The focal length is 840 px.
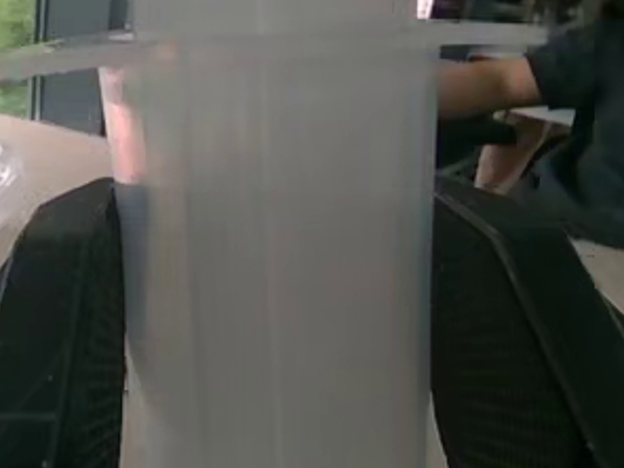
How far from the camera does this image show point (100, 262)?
80mm

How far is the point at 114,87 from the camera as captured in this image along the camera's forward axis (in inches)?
3.44

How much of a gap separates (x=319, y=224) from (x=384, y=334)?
14mm

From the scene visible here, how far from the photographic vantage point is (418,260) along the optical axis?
0.090 meters

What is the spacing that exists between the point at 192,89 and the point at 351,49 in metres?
0.016

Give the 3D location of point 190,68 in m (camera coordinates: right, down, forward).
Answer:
(-0.012, -0.017, 0.083)

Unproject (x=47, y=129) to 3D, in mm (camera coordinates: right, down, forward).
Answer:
(-243, -95, 738)

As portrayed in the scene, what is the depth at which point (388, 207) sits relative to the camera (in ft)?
0.287

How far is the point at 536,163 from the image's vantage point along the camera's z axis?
1007mm

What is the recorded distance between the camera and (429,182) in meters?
0.090

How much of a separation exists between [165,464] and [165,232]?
0.091ft

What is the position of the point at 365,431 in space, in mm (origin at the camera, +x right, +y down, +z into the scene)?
(5, 21, 96)

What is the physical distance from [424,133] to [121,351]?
40mm

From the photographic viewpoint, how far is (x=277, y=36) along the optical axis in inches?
3.23

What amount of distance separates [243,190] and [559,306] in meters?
0.031

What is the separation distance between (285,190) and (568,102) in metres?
0.969

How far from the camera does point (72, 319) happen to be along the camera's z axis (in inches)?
2.69

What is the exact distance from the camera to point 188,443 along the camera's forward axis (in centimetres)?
9.4
